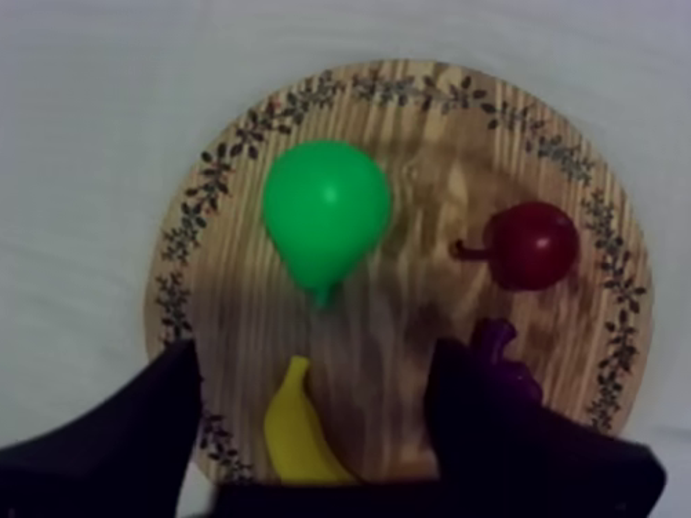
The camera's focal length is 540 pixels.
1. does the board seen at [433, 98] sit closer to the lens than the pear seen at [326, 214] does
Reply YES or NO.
NO
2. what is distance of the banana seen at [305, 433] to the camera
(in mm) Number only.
306
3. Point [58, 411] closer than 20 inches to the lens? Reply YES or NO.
YES
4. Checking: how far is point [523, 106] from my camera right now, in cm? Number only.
31.2
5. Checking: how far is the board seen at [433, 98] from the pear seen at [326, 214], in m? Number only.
0.110
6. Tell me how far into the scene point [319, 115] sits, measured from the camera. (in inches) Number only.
12.8
